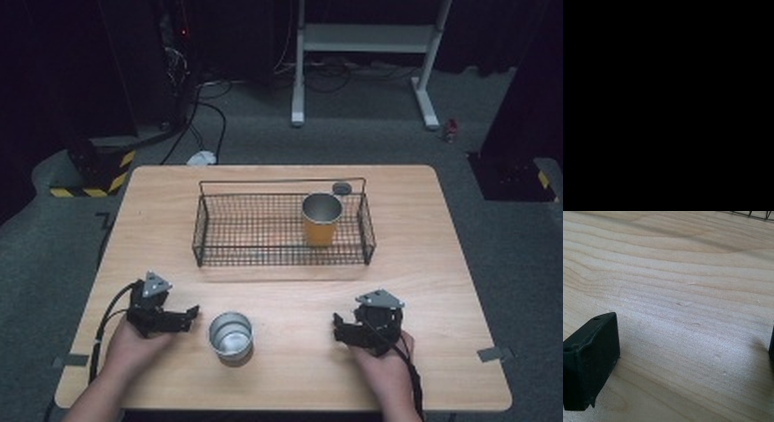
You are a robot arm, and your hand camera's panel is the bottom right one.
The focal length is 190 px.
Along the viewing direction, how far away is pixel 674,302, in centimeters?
11.6
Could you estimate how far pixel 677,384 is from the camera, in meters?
0.094
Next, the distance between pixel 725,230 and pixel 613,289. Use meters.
0.094
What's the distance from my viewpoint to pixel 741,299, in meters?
0.115
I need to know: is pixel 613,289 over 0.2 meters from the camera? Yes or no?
No
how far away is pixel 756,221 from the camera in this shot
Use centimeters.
14.6
